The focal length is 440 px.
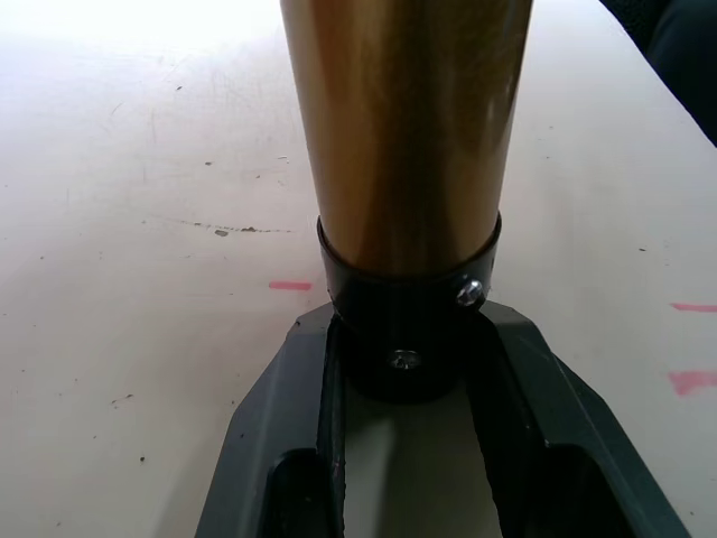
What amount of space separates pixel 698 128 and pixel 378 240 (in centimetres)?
17.8

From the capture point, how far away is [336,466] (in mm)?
65

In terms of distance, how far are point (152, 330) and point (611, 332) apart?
112 millimetres

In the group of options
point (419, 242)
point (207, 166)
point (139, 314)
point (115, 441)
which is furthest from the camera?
point (207, 166)

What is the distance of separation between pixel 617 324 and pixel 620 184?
6.2cm

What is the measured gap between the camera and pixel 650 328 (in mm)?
107

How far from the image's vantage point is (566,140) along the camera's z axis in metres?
0.165

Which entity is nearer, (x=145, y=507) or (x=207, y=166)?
(x=145, y=507)

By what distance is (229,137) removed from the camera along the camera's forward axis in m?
0.169

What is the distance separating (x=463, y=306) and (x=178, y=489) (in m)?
0.063

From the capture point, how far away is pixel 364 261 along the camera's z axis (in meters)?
0.065

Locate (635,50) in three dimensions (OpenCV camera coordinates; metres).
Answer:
(0.141, -0.113, 0.224)

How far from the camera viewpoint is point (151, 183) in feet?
0.495

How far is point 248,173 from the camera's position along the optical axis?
0.153 metres

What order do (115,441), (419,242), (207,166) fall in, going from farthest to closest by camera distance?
(207,166) → (115,441) → (419,242)

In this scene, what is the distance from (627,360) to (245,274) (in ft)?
0.319

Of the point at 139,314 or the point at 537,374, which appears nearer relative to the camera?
the point at 537,374

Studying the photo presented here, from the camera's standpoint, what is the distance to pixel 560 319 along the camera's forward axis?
0.110 meters

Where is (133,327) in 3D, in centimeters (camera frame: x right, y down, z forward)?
(-5.6, 1.4, 10.9)

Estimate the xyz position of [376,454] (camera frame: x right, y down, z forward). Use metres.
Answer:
(0.003, 0.036, 0.086)

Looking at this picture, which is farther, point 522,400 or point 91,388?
point 91,388

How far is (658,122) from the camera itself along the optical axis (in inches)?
6.87

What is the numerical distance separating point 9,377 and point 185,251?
50 mm
